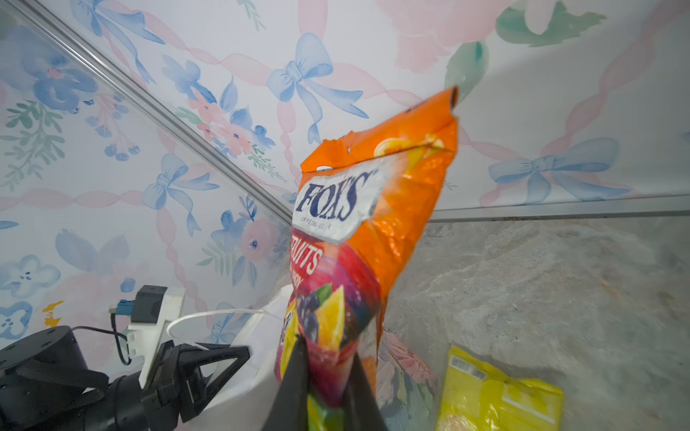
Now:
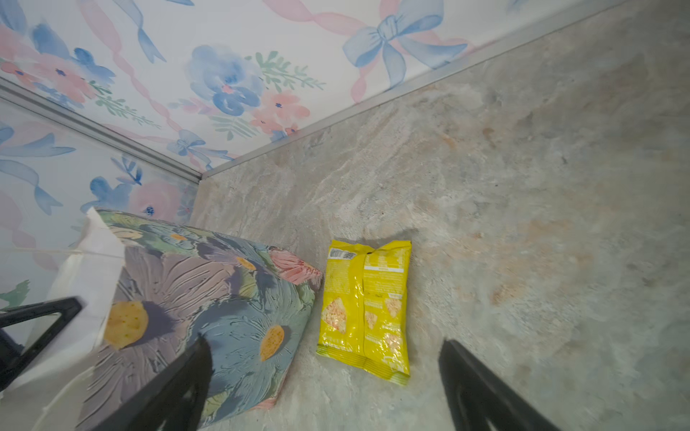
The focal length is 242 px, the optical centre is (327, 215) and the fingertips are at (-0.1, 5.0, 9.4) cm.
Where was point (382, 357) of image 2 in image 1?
out of view
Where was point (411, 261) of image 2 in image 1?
[561, 413]
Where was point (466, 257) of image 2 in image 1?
out of view
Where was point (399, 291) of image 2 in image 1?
out of view
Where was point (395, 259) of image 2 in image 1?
[543, 404]
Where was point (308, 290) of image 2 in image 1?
[428, 393]
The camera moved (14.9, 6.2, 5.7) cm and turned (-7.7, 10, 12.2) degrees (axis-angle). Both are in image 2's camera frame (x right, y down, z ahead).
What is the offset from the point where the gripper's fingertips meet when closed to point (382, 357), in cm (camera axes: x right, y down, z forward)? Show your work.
In image 1: out of view, so can't triangulate
Depth ≈ 27.0 cm
Right of the camera ≈ 6.2 cm
Down from the camera ≈ 14.8 cm
From the fingertips = (right, down, depth) − fingertips = (6.2, 14.8, 27.0) − (-0.1, 5.0, 9.4) = (6.3, 9.8, 17.6) cm
If I closed now, would that point be between the fingertips? no
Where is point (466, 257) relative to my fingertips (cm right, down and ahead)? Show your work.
In image 1: out of view, so can't triangulate
Depth ≈ 27.0 cm
Right of the camera ≈ 15.7 cm
Down from the camera ≈ 4.4 cm
From the fingertips = (right, down, depth) − fingertips = (15.7, 4.4, 27.0) − (-0.1, 5.0, 9.4) = (15.8, -0.6, 17.6) cm
If I closed now, would that point be between the fingertips? no
